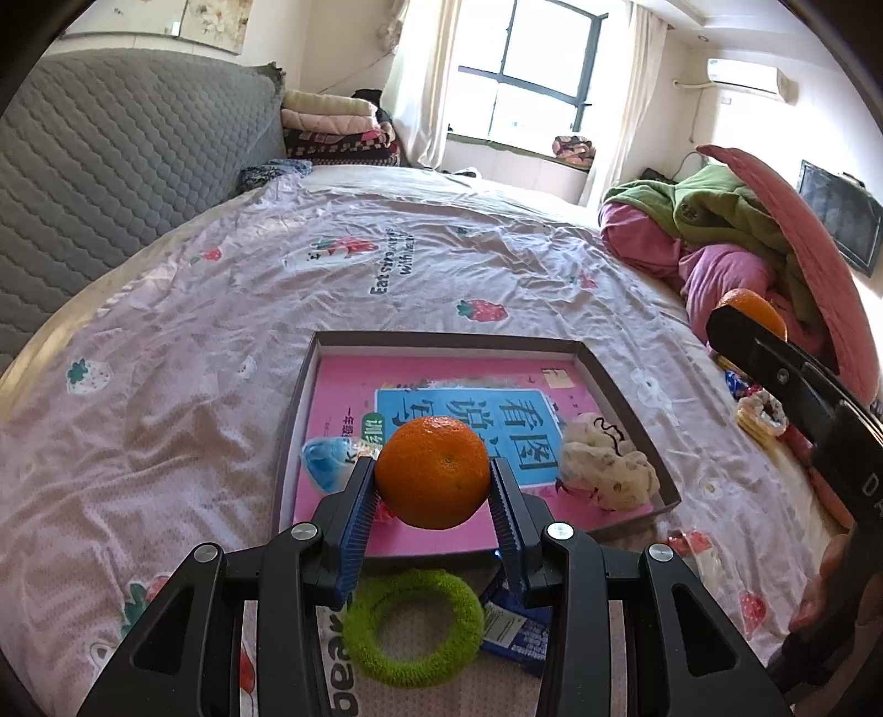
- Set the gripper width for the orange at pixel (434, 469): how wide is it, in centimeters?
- 3.7 cm
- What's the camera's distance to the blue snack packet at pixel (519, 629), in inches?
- 5.8 in
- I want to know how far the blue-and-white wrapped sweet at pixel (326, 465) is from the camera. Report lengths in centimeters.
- 18.5 cm
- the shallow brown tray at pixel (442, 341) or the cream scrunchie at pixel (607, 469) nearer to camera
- The cream scrunchie
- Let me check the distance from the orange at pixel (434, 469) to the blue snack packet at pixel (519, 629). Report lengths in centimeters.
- 12.9 cm
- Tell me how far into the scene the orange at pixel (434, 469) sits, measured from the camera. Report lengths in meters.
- 0.100 m
